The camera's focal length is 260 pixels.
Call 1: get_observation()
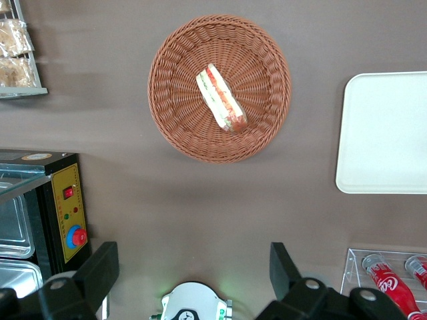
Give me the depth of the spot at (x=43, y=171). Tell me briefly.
Roughly 54.3 centimetres from the viewpoint.
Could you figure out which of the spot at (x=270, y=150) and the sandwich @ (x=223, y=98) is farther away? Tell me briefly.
The spot at (x=270, y=150) is the farther one.
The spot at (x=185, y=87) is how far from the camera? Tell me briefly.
Around 57.0 centimetres.
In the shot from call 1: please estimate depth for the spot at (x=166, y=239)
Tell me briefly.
70.1 centimetres or so.
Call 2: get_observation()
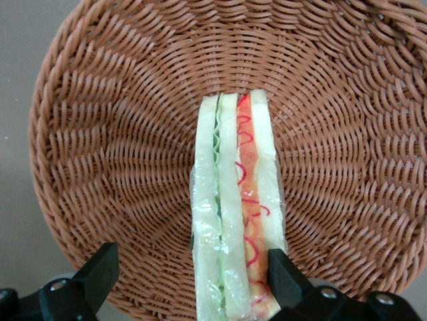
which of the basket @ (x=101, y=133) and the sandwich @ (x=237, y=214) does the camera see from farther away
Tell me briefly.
The basket is the more distant one.
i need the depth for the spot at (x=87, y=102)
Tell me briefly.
19.6 centimetres from the camera.
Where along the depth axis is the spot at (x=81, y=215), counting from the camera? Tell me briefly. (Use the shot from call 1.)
About 68.0 centimetres.
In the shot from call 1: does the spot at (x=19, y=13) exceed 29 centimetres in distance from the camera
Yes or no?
Yes
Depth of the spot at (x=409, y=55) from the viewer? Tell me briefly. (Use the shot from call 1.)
51.4 centimetres from the camera.
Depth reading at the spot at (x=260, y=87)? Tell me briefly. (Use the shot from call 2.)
Looks like 20.0 centimetres.
